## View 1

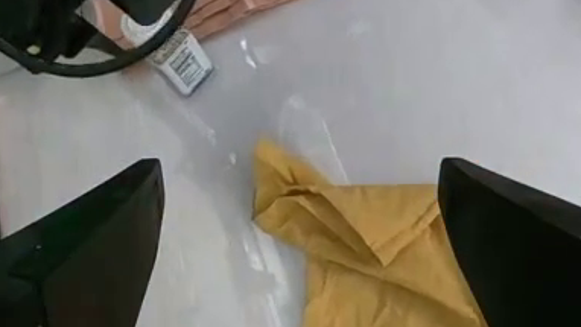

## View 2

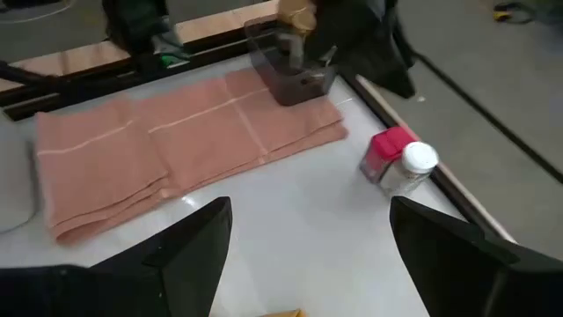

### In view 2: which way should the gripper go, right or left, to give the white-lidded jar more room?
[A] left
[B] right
[A] left

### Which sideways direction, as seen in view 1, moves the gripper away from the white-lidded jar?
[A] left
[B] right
[B] right

